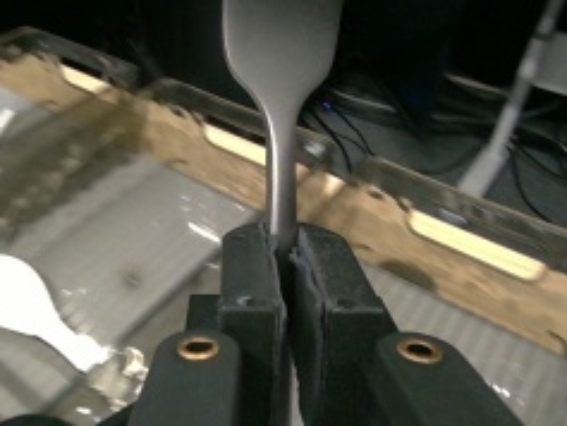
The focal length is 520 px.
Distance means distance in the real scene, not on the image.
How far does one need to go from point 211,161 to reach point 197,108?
1.74 inches

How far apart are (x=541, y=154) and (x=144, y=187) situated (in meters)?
1.640

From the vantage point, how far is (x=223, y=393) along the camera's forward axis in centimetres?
5.9

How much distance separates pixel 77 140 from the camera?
38.1 cm

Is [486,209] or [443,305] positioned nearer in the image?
[486,209]

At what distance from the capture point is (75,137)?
37.8 cm

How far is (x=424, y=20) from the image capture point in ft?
5.602

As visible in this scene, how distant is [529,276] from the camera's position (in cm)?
32.7

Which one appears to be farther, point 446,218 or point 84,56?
point 84,56

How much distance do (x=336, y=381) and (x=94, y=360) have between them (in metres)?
0.257

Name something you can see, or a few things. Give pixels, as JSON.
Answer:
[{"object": "metal fork", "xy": [283, 39]}]

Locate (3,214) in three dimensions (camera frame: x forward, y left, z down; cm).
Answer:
(33.8, 19.2, 0.1)

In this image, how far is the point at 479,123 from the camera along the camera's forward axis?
1.874 m

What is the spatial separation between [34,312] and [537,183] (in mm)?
1634

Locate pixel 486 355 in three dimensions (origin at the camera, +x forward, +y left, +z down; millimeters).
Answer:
(323, -120, 85)

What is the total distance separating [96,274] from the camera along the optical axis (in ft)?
1.141

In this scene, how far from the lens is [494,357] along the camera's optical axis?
0.321m

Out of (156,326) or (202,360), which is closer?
(202,360)
